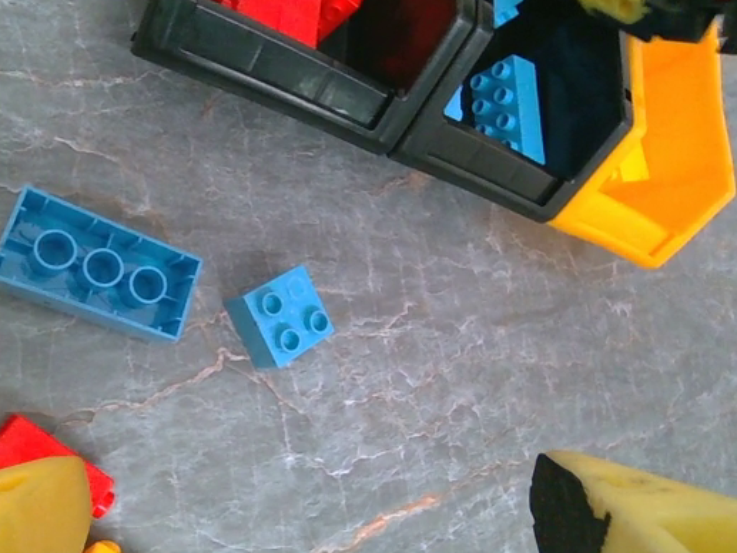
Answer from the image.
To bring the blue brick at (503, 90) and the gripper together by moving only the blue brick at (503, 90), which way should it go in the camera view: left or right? left
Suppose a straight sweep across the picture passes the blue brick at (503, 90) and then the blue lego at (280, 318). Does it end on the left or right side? left
